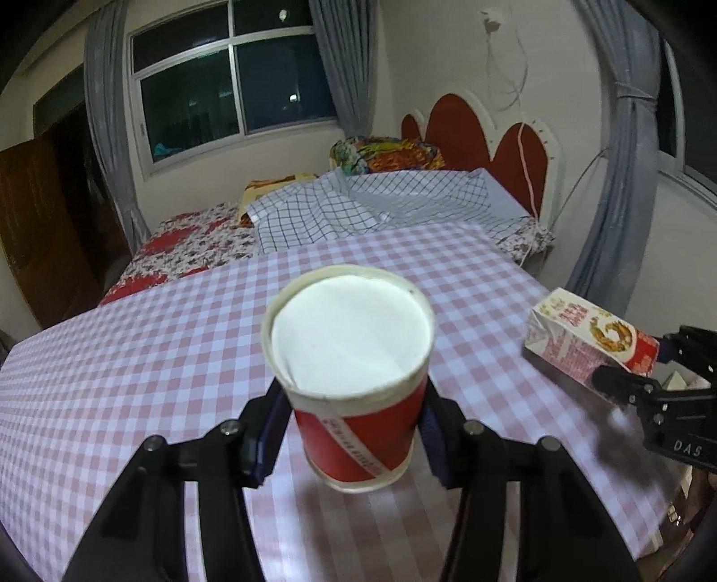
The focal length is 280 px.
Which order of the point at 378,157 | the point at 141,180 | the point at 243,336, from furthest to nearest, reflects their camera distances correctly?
the point at 141,180 → the point at 378,157 → the point at 243,336

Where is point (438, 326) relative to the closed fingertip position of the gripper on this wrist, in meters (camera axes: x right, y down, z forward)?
(0.083, -0.015, 0.113)

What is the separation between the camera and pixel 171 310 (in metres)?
0.304

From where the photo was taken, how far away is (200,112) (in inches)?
58.69

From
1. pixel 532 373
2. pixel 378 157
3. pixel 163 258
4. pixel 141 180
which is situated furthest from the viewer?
pixel 141 180

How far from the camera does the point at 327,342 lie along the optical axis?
7.7 cm

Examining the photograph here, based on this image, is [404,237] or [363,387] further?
[404,237]

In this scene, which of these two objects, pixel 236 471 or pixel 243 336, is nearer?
pixel 236 471

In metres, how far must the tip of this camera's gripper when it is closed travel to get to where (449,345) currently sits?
0.126

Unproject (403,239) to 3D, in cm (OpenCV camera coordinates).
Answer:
(7.9, -9.6, 38.9)

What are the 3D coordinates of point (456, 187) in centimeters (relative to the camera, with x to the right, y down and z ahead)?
(55.4, -60.8, 124.7)

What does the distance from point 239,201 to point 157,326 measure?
165.7cm

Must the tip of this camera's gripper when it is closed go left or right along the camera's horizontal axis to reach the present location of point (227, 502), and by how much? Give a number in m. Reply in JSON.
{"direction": "left", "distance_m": 0.027}

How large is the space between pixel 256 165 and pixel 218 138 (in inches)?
15.98

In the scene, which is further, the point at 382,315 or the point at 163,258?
the point at 163,258

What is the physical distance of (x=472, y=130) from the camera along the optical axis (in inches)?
42.74

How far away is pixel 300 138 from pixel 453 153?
1207 millimetres

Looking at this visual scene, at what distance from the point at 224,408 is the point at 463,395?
0.602 feet

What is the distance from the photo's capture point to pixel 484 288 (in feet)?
0.922

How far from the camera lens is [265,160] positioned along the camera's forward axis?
72.94 inches

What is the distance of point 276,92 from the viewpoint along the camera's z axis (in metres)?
1.598

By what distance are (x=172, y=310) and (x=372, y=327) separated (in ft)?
1.070

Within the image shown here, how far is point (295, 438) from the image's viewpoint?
0.169m

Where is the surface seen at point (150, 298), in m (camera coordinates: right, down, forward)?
(-0.300, -0.010, 0.333)

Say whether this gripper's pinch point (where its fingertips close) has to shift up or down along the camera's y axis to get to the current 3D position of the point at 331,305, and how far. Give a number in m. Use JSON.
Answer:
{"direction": "up", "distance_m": 0.034}

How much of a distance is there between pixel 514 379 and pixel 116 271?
122.57 inches

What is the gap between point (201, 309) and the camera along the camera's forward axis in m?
0.298
